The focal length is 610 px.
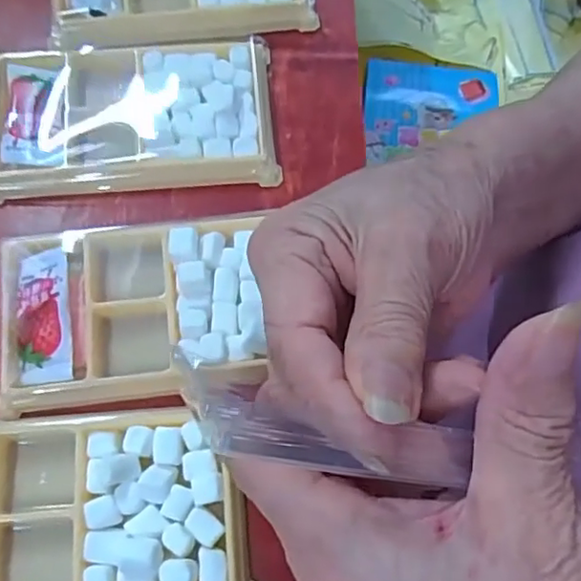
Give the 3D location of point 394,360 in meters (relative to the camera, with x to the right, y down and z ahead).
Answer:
(0.026, 0.018, 0.155)

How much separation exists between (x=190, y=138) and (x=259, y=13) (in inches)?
3.31

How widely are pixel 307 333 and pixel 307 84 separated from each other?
193 mm

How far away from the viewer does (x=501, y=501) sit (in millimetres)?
142

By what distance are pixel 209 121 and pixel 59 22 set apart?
0.318ft

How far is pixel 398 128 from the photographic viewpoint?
0.65m

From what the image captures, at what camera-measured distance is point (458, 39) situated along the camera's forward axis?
91.2 centimetres

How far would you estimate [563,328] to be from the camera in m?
0.13

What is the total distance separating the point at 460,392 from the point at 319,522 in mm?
51

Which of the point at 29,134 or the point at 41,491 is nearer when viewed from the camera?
the point at 41,491

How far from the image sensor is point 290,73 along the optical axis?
318mm

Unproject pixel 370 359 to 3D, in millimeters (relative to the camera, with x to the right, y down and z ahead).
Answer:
(20, 18, 155)

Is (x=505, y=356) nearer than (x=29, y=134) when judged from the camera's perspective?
Yes

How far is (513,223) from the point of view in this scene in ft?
0.75

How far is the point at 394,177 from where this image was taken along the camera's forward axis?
18.8 centimetres

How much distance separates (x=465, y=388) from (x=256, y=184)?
163 mm

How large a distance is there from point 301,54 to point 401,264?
196mm

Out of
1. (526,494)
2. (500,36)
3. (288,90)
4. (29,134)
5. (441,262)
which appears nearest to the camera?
(526,494)

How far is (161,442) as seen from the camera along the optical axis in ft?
0.77

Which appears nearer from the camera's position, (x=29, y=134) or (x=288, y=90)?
(x=29, y=134)

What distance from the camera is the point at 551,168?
232 mm

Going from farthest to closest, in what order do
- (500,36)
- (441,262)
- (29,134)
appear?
(500,36) > (29,134) > (441,262)

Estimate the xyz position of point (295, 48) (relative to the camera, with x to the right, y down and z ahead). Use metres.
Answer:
(0.002, -0.126, 0.325)
